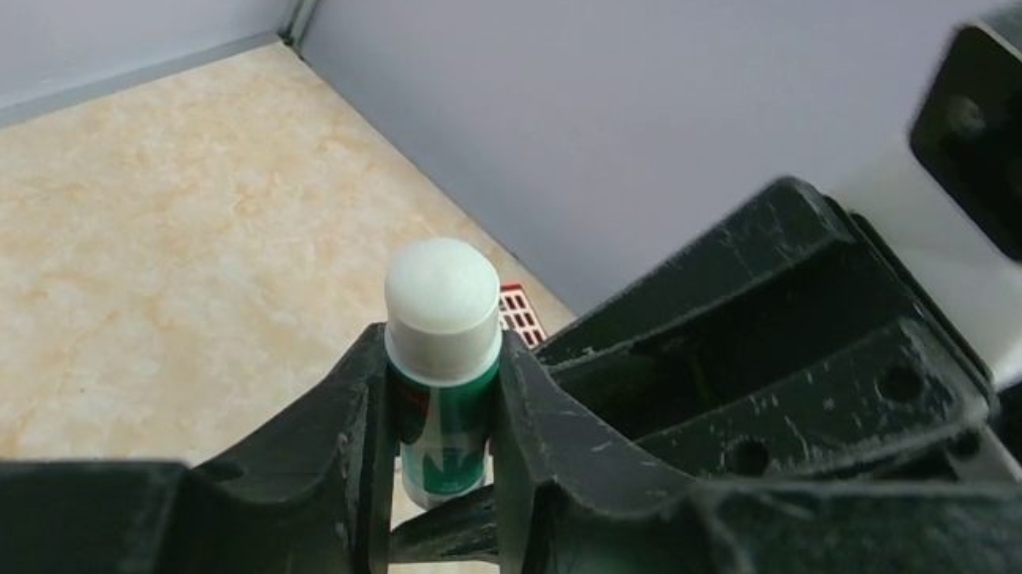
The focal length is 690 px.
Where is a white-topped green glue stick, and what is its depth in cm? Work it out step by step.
Position in the image: (442, 288)
Edges: (393, 373), (497, 373)
Apparent span = 497 - 393 = 104 px
Real span ≈ 1.7 cm
Depth = focal length * real span / apparent span = 690 * 1.7 / 104 = 11.3 cm
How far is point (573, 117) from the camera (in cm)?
78.5
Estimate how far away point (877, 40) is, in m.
0.604
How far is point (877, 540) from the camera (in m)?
0.032
